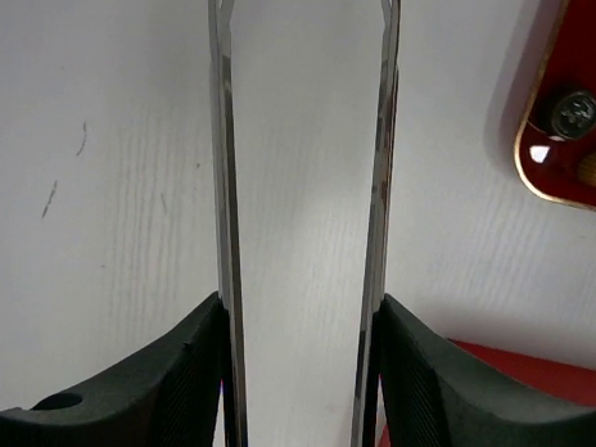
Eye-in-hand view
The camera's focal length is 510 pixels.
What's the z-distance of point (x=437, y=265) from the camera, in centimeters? Close to 28.8 cm.
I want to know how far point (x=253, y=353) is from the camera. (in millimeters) It's 309 mm away.
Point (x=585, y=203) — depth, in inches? The camera is 10.0 in from point (x=585, y=203).
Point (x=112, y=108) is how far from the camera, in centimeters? 27.0 cm from the camera.
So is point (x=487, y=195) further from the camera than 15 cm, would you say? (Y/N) Y
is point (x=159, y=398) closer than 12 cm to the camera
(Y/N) Y
